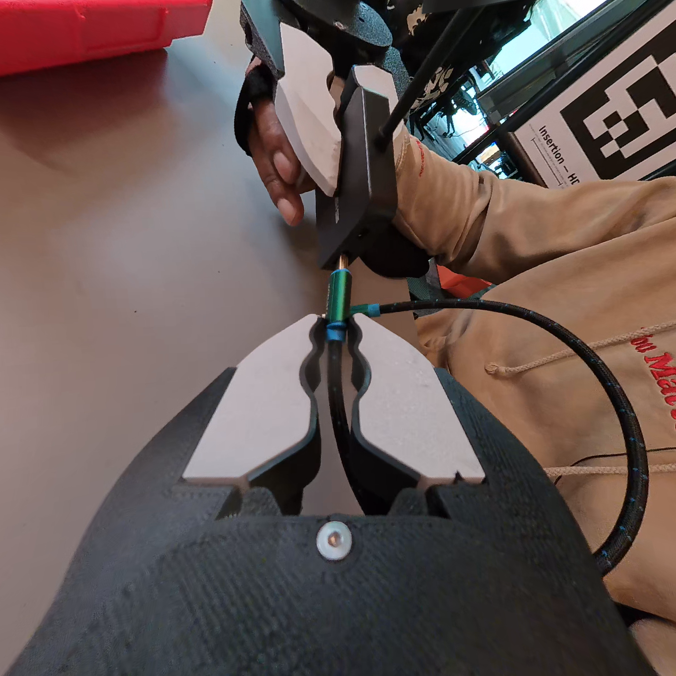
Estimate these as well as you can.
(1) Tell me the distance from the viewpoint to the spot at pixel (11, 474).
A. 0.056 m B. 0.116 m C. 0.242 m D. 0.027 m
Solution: B.
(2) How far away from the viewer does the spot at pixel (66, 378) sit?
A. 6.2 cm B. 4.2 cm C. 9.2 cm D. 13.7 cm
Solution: D.
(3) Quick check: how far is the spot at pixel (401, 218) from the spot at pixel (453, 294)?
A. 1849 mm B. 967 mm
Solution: A.
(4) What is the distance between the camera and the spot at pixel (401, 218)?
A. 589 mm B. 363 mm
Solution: B.
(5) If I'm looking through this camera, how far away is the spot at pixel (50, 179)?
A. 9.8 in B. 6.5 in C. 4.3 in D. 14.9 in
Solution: B.
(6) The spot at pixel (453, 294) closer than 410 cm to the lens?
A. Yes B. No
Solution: A.
